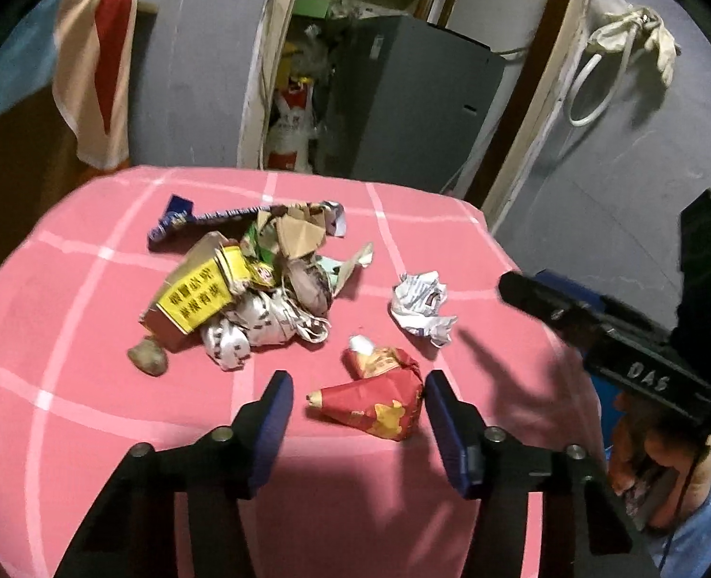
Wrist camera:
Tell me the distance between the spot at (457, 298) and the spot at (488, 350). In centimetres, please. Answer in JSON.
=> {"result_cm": 5}
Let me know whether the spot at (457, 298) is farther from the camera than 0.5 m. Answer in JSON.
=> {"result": false}
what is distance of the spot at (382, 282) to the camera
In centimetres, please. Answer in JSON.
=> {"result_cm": 21}
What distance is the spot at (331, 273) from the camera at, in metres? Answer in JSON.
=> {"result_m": 0.18}
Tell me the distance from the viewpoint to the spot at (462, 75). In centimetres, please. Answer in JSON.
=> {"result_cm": 80}
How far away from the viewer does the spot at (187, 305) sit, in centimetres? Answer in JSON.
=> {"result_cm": 12}
